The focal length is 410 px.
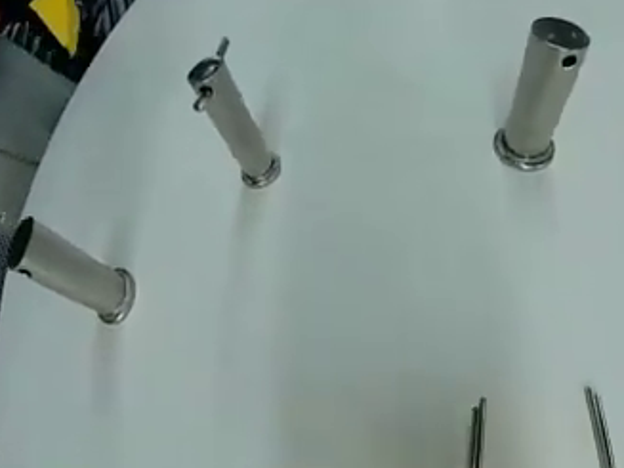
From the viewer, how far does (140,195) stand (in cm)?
20.3

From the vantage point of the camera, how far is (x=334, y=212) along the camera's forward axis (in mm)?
163

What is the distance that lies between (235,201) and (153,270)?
0.049m

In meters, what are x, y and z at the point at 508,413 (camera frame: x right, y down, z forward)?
(0.063, 0.059, 0.112)

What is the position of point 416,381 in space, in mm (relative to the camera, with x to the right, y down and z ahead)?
(34, 49, 126)

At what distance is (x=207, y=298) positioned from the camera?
0.534ft

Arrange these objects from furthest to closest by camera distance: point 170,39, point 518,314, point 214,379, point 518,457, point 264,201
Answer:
point 170,39 > point 264,201 > point 214,379 > point 518,314 > point 518,457

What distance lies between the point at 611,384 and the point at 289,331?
120mm

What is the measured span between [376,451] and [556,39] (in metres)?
0.148

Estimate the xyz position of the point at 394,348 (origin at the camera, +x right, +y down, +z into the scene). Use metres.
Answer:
(0.028, 0.039, 0.133)

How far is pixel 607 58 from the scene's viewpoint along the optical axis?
0.570ft

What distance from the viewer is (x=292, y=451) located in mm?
127

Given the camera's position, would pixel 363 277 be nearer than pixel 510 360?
No

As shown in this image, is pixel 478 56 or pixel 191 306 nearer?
pixel 191 306

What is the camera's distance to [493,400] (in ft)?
0.378

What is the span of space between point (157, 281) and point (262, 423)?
0.264 ft

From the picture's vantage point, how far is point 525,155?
0.148 meters

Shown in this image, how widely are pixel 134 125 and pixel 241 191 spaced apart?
11.4 cm

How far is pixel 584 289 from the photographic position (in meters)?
0.122

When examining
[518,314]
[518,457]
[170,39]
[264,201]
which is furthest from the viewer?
[170,39]

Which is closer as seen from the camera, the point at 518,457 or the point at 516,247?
the point at 518,457

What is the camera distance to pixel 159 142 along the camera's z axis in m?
0.219

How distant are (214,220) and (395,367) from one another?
0.102 meters
